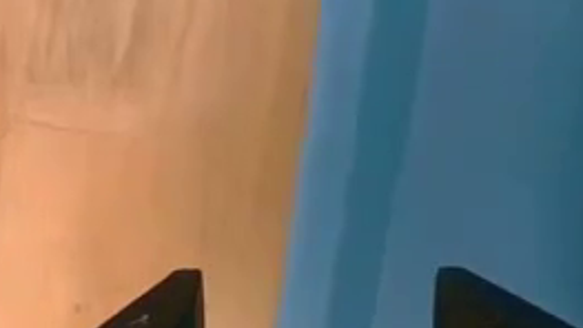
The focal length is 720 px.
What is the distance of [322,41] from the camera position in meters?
0.148

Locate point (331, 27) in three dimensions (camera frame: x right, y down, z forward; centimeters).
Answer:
(0.8, -2.7, 14.7)

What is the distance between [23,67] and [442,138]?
89 millimetres

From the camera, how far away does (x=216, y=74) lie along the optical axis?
14.9 centimetres

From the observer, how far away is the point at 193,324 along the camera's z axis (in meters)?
0.093

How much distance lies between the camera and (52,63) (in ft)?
0.491

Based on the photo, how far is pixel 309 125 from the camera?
0.150 m

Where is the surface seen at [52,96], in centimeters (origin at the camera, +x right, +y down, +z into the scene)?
(-5.1, -1.4, 15.0)

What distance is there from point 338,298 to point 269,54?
5.3 cm

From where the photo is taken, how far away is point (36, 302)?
0.156 meters

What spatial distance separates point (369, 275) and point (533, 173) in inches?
1.54

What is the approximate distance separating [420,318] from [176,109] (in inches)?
2.66

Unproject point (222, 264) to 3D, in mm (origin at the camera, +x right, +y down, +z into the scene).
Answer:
(-15, 22, 154)

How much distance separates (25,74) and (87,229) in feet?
0.117

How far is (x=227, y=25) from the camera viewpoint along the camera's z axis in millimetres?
148

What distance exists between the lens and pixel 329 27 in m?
0.147

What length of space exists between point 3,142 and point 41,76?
0.017 meters

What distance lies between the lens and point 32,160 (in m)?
0.152
